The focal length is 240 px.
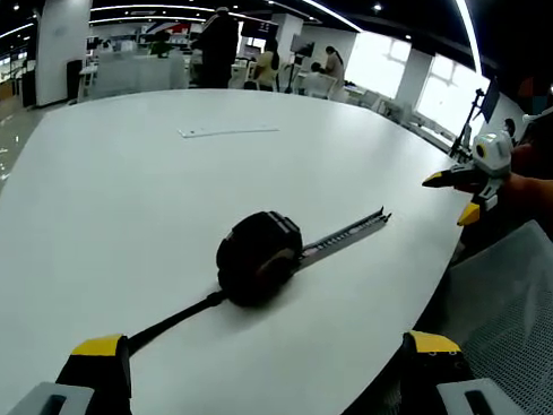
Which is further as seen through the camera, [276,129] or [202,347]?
[276,129]

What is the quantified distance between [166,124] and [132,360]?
56.9 centimetres

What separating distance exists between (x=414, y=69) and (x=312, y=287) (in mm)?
5901

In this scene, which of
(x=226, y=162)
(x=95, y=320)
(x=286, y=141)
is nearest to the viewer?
(x=95, y=320)

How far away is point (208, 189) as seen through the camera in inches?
14.71

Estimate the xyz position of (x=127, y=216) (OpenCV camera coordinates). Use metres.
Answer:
(-0.208, 0.010, 0.288)

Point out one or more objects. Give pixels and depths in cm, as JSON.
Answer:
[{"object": "case", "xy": [258, 257], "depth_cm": 20.3}]

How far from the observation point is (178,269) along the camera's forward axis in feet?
0.804

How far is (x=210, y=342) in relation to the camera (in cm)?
19.0

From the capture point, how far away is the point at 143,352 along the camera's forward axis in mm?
163

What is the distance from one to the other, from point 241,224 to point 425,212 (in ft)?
1.520

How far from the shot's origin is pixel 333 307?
0.815ft

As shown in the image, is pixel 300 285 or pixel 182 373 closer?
pixel 182 373

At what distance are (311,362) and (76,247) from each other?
12.13 inches

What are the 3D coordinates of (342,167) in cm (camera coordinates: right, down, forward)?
(15.4, -9.4, 54.7)

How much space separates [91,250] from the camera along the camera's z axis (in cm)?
22.8

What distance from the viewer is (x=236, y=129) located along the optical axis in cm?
60.9

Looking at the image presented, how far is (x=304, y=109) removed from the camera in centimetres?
97.6
